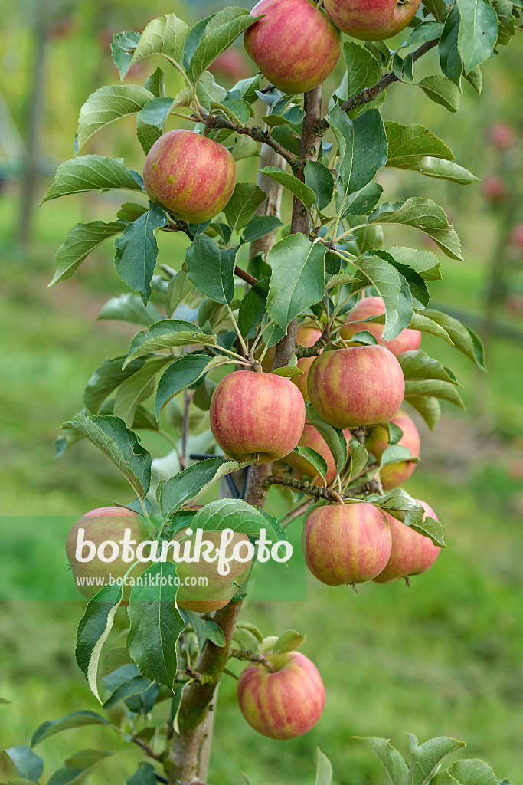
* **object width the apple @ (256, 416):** 75 millimeters
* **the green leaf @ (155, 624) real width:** 38 millimeters
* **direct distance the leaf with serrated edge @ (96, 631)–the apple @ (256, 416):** 208 millimeters
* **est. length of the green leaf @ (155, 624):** 87 millimeters
